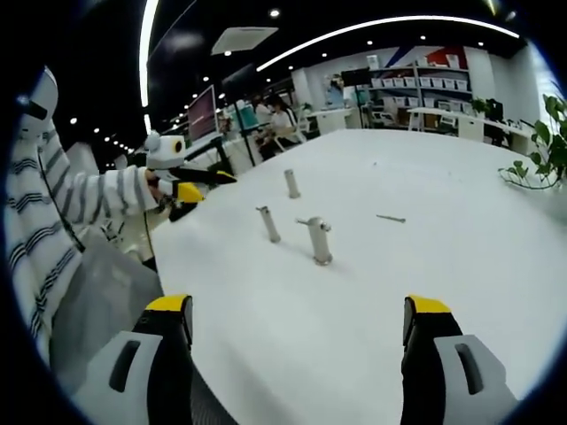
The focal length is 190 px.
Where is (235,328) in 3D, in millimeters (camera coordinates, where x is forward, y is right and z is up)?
(187, -68, -132)

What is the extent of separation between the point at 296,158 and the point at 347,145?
0.22 metres

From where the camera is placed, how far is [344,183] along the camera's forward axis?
43.1 cm

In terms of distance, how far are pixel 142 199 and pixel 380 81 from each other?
5412 millimetres

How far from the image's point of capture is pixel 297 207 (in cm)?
38.7

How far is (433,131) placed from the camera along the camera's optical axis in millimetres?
3163

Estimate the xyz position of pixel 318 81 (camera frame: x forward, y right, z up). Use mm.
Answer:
(4639, 790, 4102)

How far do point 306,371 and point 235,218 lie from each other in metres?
0.35

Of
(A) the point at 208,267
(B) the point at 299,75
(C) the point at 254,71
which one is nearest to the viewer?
(A) the point at 208,267

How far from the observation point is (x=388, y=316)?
15.5 cm

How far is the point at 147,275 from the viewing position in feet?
0.92

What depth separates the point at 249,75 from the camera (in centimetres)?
151.3

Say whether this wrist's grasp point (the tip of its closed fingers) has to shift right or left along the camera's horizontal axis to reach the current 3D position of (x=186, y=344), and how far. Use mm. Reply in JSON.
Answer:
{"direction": "left", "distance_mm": 57}

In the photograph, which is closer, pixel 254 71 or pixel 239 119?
pixel 254 71

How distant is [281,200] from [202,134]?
659 millimetres

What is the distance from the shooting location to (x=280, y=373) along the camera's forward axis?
0.436 ft

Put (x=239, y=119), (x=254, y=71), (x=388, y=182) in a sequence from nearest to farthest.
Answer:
(x=388, y=182)
(x=254, y=71)
(x=239, y=119)

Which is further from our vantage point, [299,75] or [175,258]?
[299,75]

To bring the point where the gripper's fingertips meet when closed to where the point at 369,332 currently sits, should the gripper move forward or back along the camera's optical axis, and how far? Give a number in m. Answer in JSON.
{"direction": "forward", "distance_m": 0.023}

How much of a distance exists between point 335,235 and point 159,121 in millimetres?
5981

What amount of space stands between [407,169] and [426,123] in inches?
178.77

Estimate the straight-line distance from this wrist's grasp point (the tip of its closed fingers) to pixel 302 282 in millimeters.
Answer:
103

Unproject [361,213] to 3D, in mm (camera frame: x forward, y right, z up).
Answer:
(316, 120, 4)

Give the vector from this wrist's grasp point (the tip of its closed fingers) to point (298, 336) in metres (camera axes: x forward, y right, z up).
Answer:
(0.040, 0.002, -0.063)

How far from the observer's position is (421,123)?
128.88 inches

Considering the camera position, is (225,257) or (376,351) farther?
(225,257)

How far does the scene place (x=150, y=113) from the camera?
11.315ft
